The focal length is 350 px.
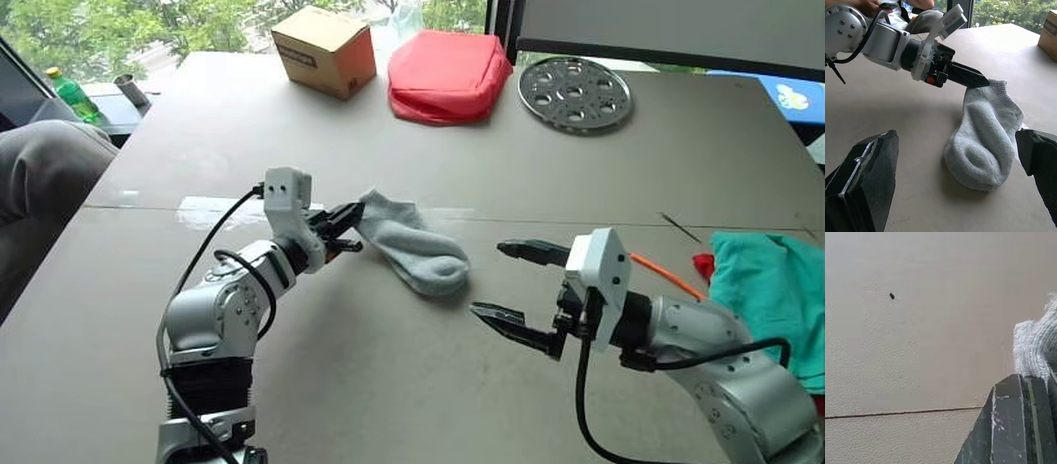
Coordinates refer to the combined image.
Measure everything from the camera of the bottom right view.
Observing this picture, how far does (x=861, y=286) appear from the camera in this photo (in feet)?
0.45

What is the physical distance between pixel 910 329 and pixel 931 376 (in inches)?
0.82

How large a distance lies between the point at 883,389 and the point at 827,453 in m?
0.03

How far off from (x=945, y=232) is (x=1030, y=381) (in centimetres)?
11.3

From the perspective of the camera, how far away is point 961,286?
0.504 feet

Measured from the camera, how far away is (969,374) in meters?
0.13

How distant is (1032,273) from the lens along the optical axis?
0.18m

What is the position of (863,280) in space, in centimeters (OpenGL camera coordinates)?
(-2.8, 2.5, -14.0)

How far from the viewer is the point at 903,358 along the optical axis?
0.407 ft

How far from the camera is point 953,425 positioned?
11.5 cm

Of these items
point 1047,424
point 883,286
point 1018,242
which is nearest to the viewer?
point 1047,424

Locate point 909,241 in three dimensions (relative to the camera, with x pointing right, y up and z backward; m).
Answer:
(-0.013, 0.047, -0.161)

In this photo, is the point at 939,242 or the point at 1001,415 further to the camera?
the point at 939,242

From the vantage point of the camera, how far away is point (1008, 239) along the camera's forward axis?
0.19 m

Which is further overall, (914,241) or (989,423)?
(914,241)

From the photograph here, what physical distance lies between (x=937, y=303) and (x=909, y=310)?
0.01 metres

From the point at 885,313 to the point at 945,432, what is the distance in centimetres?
4.9

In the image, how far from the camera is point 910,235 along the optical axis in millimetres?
163

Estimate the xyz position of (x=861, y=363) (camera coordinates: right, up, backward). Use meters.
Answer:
(-0.025, -0.005, -0.119)

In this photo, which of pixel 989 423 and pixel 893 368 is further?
pixel 893 368

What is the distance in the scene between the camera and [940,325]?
0.449ft

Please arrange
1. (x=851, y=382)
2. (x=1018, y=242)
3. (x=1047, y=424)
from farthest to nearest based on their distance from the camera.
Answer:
(x=1018, y=242) → (x=851, y=382) → (x=1047, y=424)
